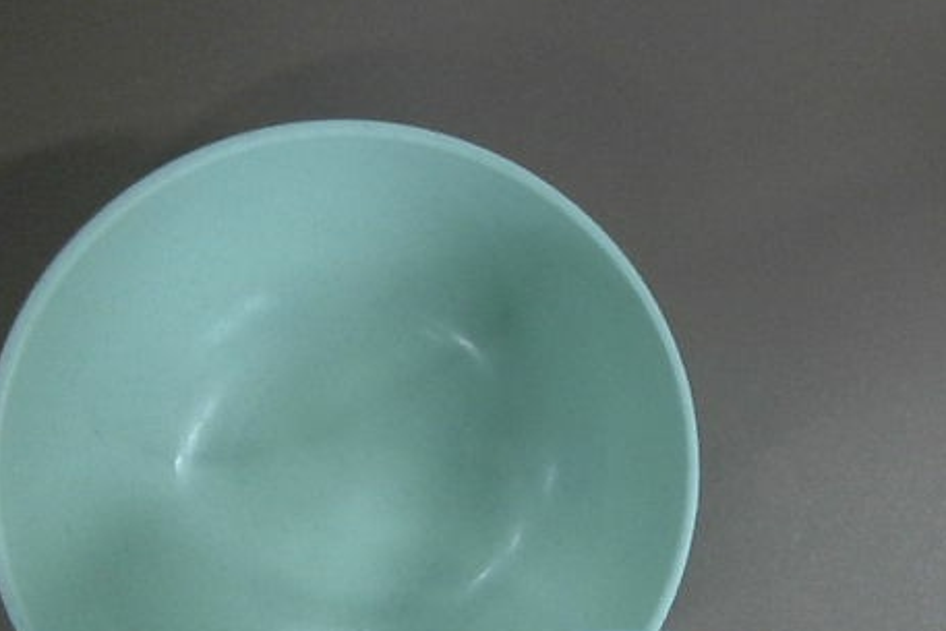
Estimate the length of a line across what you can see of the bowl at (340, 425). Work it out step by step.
Real span ≈ 13.7 cm
Edges: (4, 601), (638, 282)
Span in pixels = √((638 - 4)² + (601 - 282)²) = 710 px
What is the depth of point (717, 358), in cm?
26.1
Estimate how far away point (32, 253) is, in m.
0.225
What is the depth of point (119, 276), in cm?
19.0
